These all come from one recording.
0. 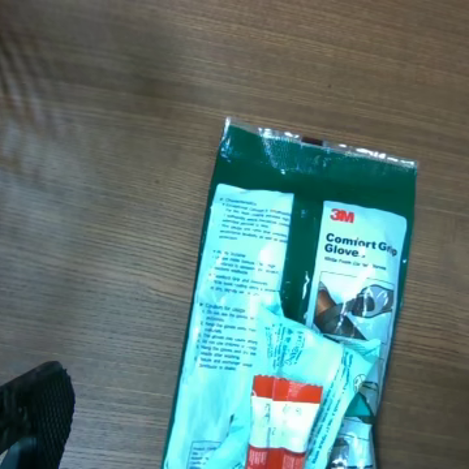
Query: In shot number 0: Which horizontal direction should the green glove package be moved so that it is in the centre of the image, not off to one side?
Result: Left
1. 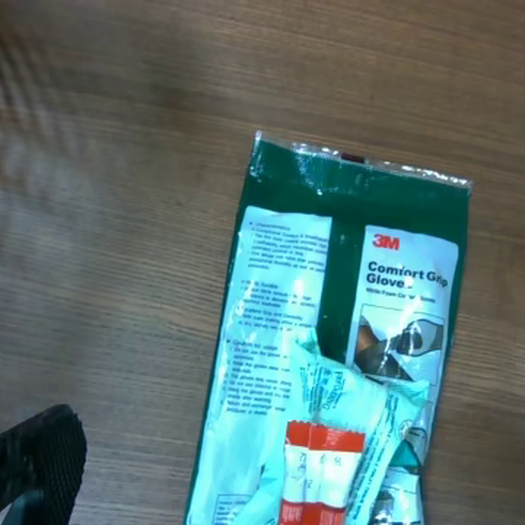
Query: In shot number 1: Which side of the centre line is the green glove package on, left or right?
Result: Right
